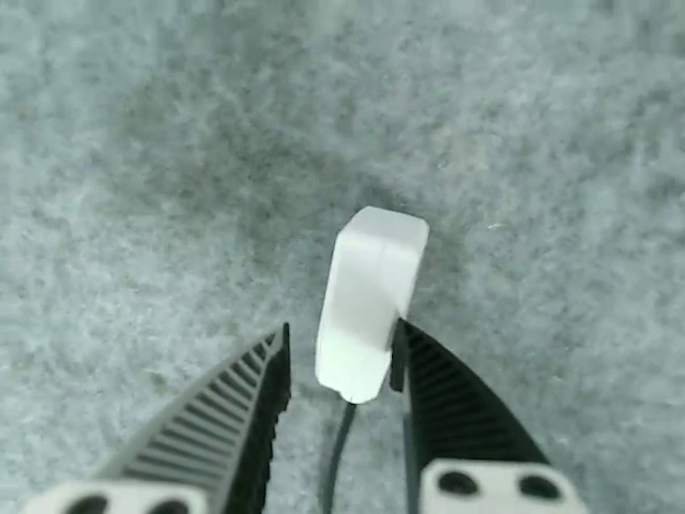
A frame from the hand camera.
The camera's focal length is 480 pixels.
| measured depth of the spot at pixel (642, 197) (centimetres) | 14 |
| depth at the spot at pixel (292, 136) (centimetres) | 15 |
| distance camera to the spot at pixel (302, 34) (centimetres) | 14 |
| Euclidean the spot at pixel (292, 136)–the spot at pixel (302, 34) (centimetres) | 3 |
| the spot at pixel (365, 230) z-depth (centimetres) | 12 |
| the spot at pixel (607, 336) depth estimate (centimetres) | 15 |
